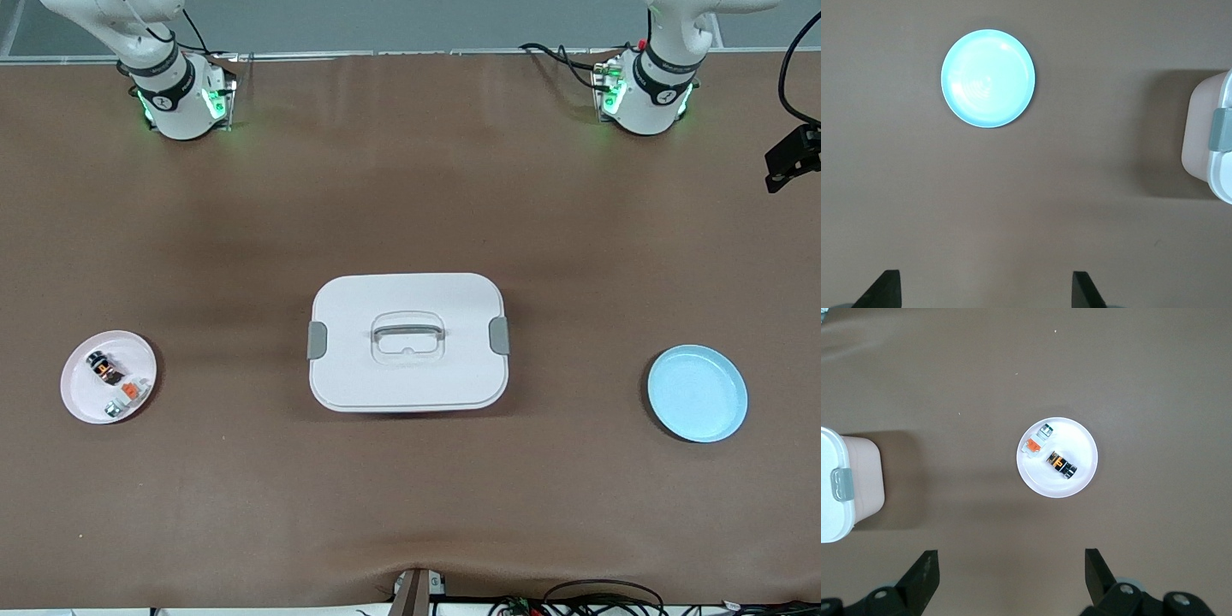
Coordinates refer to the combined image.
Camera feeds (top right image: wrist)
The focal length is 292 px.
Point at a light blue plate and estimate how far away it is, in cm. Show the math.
Location: (988, 79)
Edge pixels: (988, 29), (988, 127)
Span in pixels = 127 − 29 = 98 px
Actual span ≈ 18.8 cm
Depth = focal length × actual span / span in pixels = 292 × 18.8 / 98 = 56.0 cm
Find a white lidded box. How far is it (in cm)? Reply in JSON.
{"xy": [1220, 136], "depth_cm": 43.4}
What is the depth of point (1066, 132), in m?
0.60
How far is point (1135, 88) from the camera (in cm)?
57.7
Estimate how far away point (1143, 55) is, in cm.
56.3
